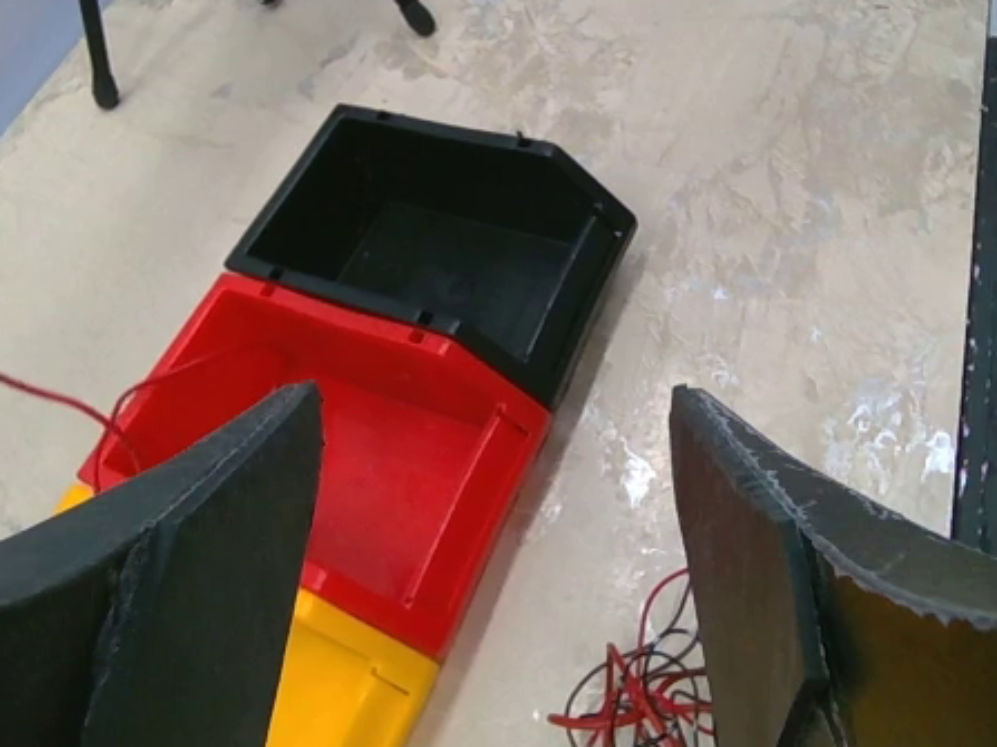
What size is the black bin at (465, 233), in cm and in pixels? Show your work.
Actual span: about 18.2 cm
Opposite edges: (295, 166), (600, 297)
Span in the image = sqrt((600 - 295)^2 + (297 - 166)^2) = 332 px
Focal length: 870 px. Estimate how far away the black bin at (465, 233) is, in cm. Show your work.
Distance from the camera = focal length * actual span / span in the image = 870 * 18.2 / 332 = 47.7 cm
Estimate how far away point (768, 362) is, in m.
0.442
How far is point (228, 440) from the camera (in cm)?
11.3
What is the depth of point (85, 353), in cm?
53.7
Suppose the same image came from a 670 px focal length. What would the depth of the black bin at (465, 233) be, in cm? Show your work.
Distance from the camera = focal length * actual span / span in the image = 670 * 18.2 / 332 = 36.7 cm
